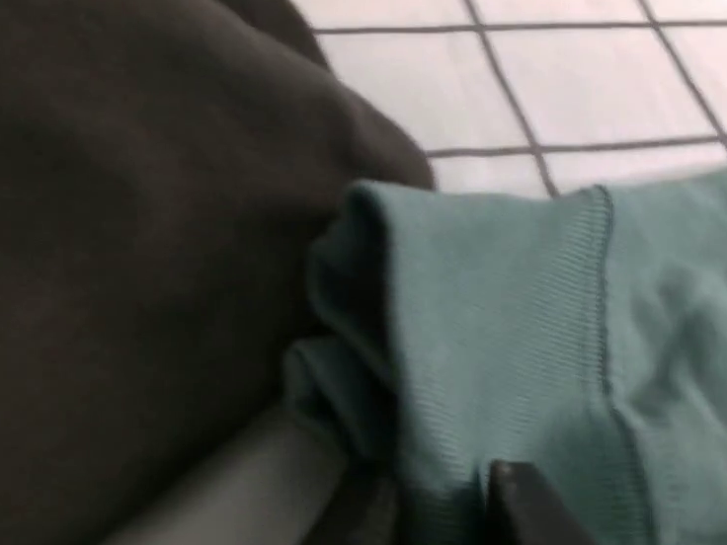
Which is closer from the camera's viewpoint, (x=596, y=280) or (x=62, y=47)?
(x=62, y=47)

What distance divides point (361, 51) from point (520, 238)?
8.2cm

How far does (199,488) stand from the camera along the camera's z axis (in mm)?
138

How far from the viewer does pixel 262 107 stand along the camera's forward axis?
128 millimetres

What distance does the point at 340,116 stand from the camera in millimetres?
135

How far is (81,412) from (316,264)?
0.04 meters

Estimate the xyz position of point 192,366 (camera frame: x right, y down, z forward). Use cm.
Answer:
(-2.4, 1.4, 12.9)

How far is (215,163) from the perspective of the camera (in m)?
0.13

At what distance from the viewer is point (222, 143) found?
4.97 inches

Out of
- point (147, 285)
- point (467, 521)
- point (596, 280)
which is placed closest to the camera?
point (467, 521)

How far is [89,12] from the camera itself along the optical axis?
0.12 m

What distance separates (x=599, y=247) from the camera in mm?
159

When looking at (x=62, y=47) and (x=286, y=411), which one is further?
(x=286, y=411)

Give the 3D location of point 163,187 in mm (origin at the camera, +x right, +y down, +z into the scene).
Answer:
(-27, -11, 123)

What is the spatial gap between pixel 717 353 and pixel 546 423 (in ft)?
0.12

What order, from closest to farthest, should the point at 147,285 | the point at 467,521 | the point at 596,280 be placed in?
the point at 467,521 → the point at 147,285 → the point at 596,280

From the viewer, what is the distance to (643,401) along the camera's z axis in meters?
0.14

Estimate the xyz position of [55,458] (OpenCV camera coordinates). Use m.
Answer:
(-0.040, 0.025, 0.120)

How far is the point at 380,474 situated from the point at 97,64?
2.49 inches

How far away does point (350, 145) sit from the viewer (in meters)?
0.14

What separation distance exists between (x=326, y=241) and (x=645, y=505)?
62mm

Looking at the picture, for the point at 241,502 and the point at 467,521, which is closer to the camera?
the point at 467,521

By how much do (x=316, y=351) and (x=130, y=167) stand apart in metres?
0.04
